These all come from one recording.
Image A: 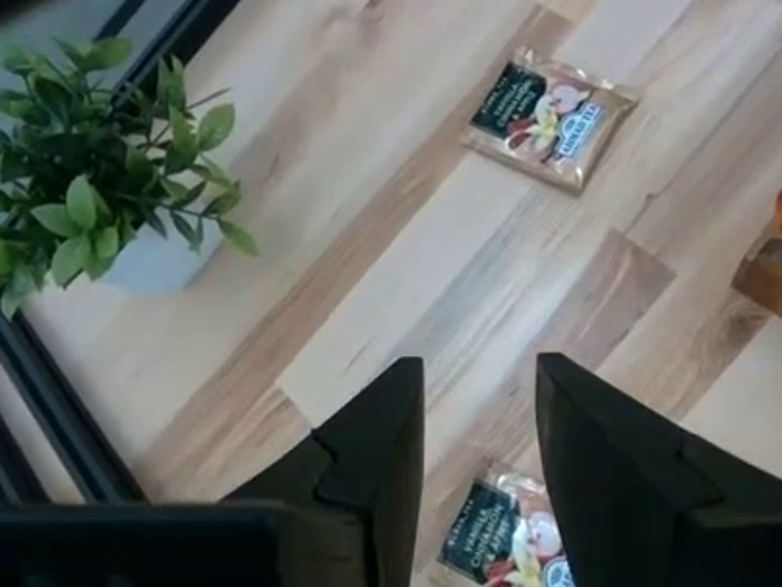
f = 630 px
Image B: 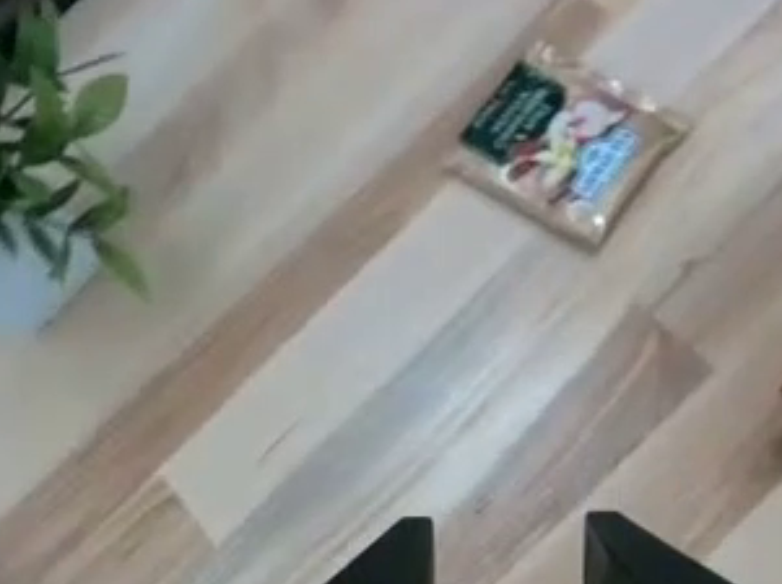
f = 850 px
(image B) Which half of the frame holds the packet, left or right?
right
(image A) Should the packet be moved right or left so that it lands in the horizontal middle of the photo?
left
